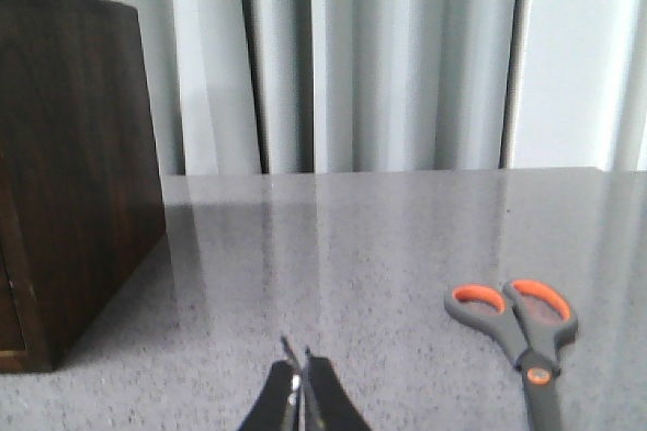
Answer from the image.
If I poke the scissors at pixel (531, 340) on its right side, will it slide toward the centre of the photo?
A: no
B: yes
B
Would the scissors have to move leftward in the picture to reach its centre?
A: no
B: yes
B
